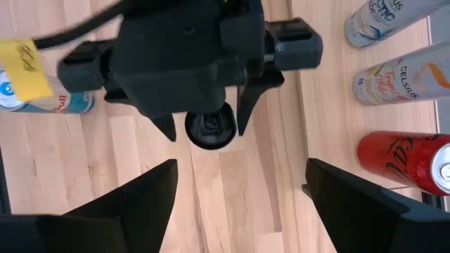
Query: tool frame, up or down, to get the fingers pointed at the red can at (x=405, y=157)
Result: Down
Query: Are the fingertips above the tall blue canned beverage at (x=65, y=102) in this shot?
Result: No
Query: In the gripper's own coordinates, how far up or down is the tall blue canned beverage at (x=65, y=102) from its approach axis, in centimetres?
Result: 2 cm down
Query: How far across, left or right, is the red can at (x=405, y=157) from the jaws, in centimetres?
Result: 19 cm right
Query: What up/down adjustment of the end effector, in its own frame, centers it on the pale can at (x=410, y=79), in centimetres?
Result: 2 cm up
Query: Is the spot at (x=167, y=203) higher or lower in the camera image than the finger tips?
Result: Lower
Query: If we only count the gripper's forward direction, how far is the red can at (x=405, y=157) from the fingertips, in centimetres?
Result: Around 13 cm
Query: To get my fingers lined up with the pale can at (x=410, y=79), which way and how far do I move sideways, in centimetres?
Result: 19 cm right
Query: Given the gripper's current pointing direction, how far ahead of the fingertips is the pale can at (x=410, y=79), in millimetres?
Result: Around 143 mm
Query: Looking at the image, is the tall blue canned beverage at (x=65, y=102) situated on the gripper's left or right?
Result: Left
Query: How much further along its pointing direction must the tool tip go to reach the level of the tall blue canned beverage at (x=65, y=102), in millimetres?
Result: Around 208 mm
